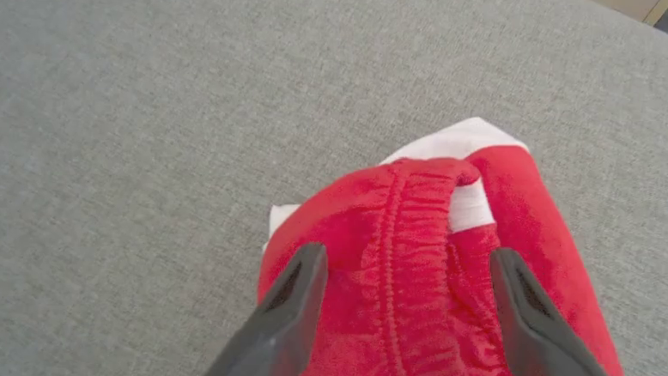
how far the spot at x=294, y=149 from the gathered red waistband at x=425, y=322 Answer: 9.9cm.
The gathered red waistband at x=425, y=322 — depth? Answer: 10.0cm.
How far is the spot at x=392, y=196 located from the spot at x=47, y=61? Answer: 17.9cm.
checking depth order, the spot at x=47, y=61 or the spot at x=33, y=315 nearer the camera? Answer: The spot at x=33, y=315.
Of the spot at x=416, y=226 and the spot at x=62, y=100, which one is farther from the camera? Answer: The spot at x=62, y=100.
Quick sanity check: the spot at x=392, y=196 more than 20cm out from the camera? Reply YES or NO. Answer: NO.
